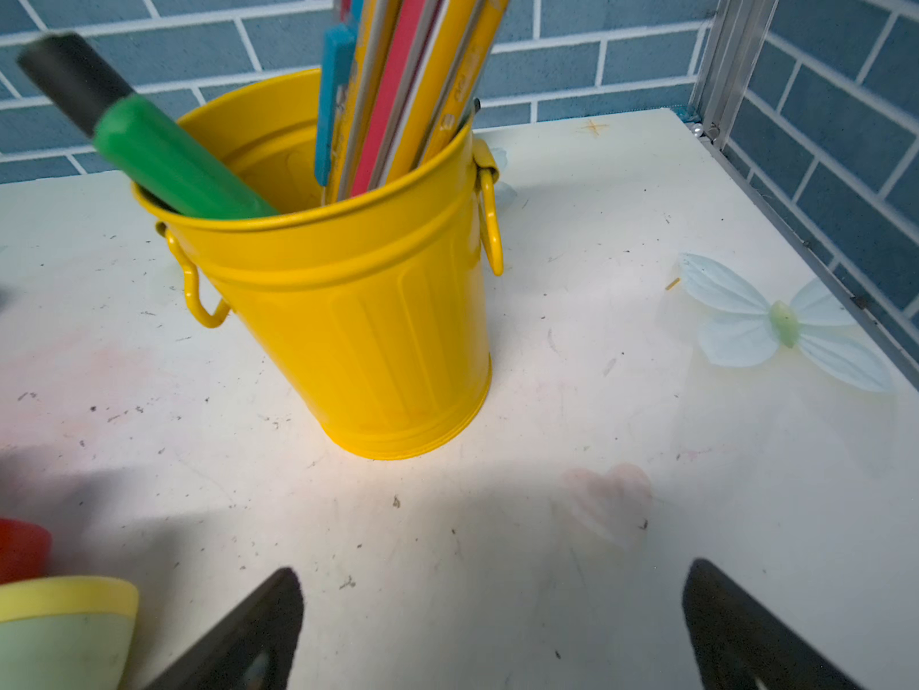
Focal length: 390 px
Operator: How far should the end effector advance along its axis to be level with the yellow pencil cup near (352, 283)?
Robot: 0.038 m
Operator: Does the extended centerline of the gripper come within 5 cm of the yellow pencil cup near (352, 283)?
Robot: No
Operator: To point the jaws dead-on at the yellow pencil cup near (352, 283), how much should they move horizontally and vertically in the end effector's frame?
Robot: Left 0.035 m / up 0.058 m
